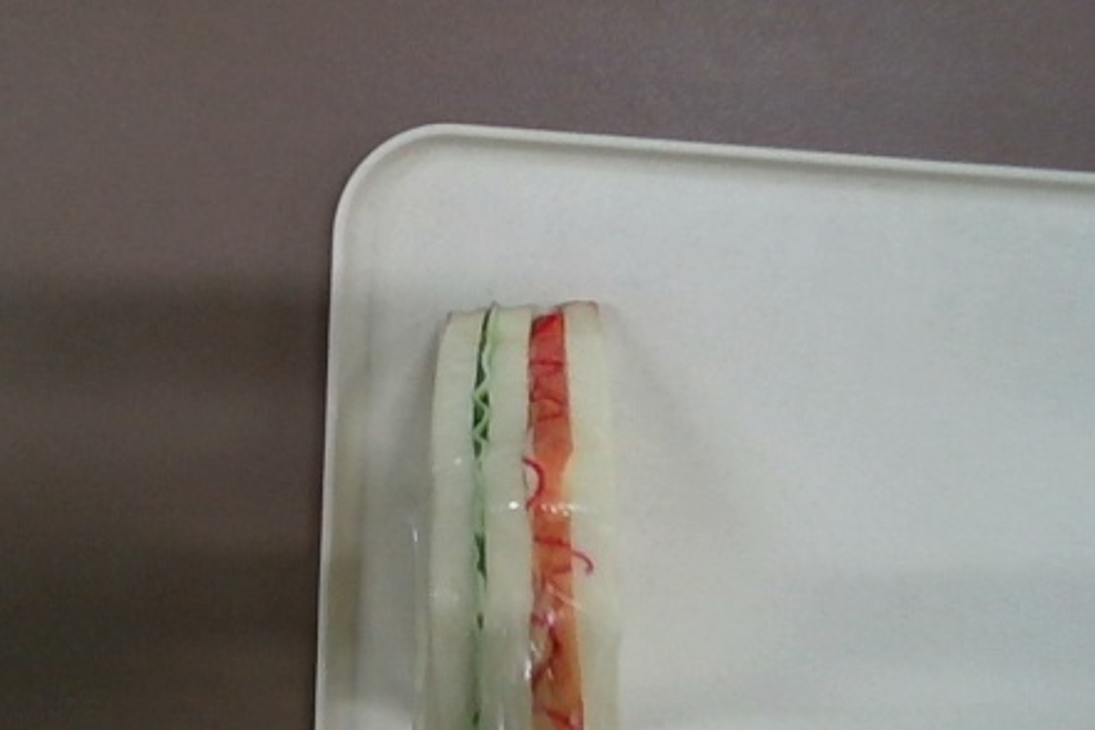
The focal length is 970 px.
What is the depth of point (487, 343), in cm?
29.3
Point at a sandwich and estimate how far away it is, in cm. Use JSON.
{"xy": [517, 579], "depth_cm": 24.7}
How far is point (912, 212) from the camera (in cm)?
29.2
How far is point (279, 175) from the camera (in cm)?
30.0
